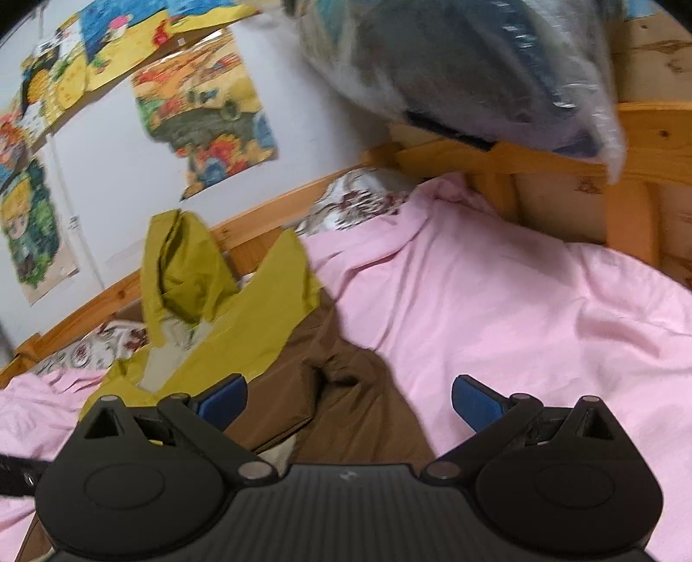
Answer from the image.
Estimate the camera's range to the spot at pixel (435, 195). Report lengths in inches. The camera is 15.1 inches from the spot at pixel (435, 195).
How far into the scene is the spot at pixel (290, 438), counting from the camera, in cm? I'd say 26.0 centimetres.
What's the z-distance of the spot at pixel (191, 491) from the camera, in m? The spot at pixel (191, 491) sits about 0.045 metres away.
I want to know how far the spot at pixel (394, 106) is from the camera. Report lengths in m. It's 0.288 metres away.
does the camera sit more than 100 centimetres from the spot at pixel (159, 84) No.
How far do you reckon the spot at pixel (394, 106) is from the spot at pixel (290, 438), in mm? It comes to 338 millimetres.
